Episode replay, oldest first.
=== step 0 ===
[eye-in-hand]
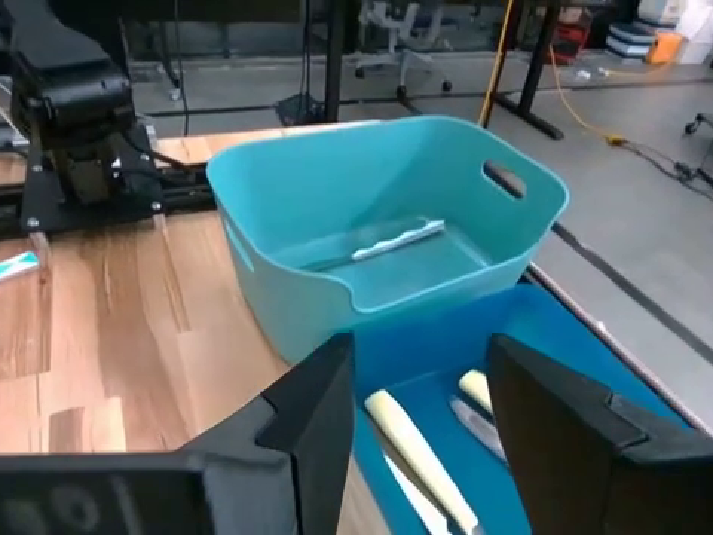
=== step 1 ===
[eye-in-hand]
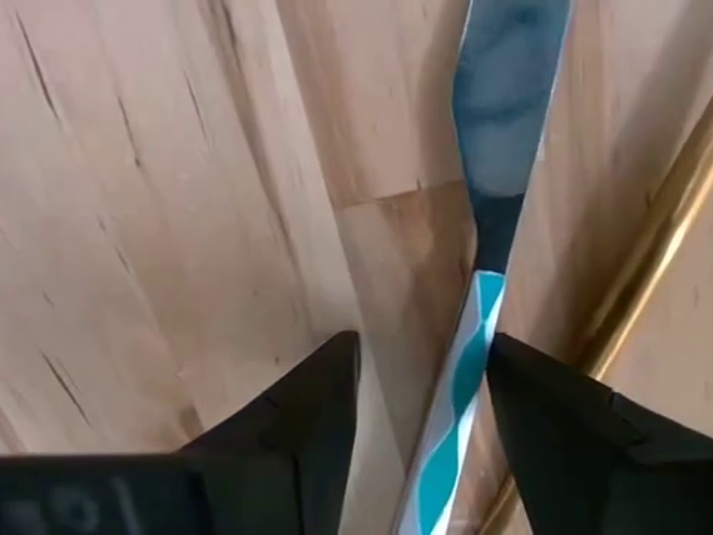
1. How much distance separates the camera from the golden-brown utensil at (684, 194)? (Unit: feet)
0.3
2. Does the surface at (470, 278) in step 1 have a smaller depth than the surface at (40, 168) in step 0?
Yes.
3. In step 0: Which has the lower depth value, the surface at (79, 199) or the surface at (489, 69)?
surface at (79, 199)
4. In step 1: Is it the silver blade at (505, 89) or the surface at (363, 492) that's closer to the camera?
silver blade at (505, 89)
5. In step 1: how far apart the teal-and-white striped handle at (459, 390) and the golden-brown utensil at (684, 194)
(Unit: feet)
0.2
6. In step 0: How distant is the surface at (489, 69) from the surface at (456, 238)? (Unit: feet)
11.5
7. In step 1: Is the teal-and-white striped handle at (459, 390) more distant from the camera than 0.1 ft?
Yes.
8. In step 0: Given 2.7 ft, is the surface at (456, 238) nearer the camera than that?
Yes.
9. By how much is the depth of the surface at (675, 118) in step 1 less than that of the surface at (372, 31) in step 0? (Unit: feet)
10.7
